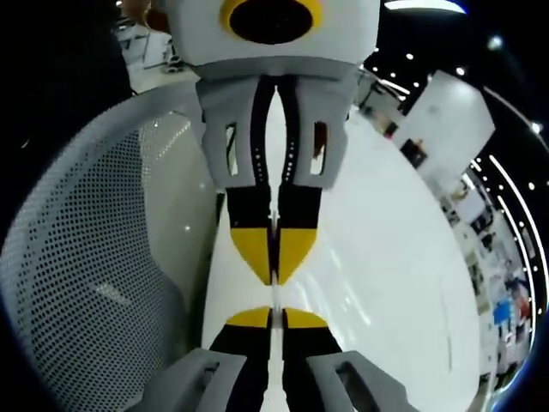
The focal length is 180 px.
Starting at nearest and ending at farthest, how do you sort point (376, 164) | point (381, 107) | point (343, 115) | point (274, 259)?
point (343, 115) < point (274, 259) < point (376, 164) < point (381, 107)

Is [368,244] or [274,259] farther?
[368,244]

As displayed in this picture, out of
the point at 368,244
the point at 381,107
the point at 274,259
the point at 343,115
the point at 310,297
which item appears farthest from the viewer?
the point at 381,107

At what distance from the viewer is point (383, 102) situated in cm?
338.4

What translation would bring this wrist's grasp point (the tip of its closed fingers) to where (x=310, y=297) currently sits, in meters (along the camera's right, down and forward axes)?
(0.032, 0.042, 0.080)

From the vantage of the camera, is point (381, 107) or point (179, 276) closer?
point (179, 276)

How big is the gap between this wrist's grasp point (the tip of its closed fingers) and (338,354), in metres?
0.08

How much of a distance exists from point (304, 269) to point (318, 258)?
0.03 m

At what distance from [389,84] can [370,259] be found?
17.292ft

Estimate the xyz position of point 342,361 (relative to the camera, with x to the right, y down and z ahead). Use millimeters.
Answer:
(24, 51, 47)

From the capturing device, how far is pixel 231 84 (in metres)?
0.07

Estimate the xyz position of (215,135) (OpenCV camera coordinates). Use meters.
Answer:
(-0.029, -0.041, 0.080)

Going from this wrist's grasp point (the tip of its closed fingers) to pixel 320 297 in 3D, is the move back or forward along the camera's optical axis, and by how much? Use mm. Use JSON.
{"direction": "forward", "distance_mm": 84}

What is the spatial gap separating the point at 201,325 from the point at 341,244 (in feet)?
0.78

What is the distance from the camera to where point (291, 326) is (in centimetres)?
8.0

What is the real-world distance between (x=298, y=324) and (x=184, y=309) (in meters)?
0.14

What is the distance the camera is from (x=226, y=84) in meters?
0.07

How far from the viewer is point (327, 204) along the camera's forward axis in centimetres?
32.8

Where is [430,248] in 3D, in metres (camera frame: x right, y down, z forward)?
(0.492, 0.094, 0.415)

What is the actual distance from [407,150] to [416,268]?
7.765 feet

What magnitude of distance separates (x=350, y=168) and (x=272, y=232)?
0.45 meters

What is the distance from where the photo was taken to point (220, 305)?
167 millimetres

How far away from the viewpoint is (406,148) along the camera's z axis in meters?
1.88

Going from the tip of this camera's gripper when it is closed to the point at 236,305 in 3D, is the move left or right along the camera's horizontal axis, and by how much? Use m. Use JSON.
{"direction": "left", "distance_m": 0.052}

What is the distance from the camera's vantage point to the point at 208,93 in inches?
2.67

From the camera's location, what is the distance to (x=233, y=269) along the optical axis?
7.75 inches

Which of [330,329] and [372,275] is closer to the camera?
[330,329]
